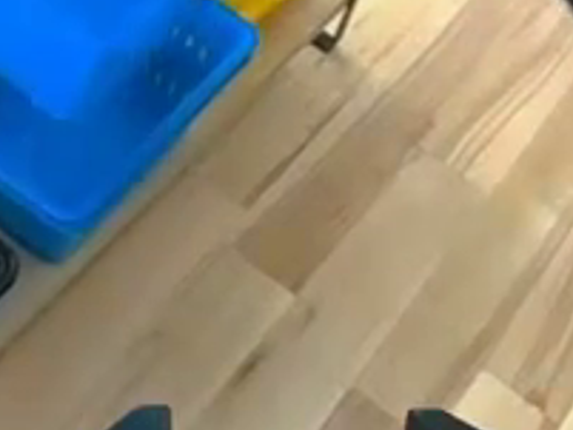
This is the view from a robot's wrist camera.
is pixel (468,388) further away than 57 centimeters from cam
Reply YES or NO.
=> NO.
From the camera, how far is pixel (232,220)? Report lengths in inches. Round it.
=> The depth is 17 inches.
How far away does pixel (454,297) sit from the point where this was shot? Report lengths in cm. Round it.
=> 45 centimeters.
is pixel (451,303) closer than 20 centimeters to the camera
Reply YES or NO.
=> NO.
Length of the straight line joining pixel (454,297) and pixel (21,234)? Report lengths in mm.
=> About 218 millimeters, straight-line.
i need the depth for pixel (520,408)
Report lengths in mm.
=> It's roughly 432 millimeters from the lens.
